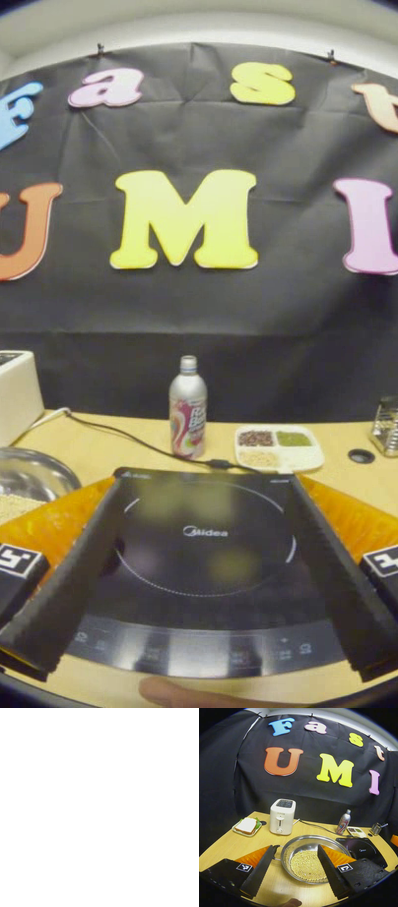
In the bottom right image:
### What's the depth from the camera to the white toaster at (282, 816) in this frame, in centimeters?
39.7 cm

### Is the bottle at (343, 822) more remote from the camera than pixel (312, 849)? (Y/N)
Y

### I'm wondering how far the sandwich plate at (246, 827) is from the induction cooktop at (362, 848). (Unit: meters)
0.604 m

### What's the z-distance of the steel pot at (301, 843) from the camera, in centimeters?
34.5 cm

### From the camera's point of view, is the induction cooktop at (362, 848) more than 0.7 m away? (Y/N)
N

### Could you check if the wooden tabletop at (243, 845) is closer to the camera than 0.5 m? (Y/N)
Y

